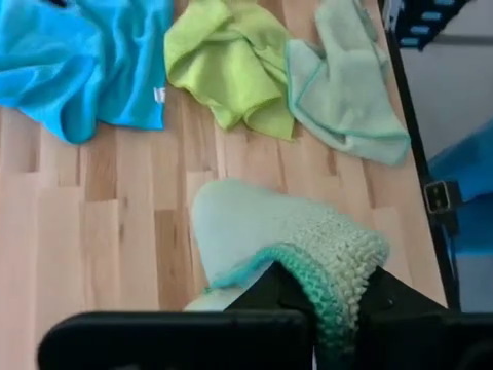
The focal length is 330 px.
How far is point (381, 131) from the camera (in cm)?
50.8
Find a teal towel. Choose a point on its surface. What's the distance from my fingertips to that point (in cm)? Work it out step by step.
Where the fingertips would meet: at (321, 246), depth ≈ 11.0 cm
Teal towel: at (340, 104), depth ≈ 49.9 cm
Forward = object depth - fingertip depth = 49.9 - 11.0 = 38.9 cm
Right of the fingertips ≈ 6.4 cm
Down from the fingertips ≈ -14.4 cm
Distance = √(forward² + right² + down²) = √(38.9² + 6.4² + (-14.4)²) = 42.0 cm
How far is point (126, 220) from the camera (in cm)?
42.4
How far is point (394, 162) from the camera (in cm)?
52.4
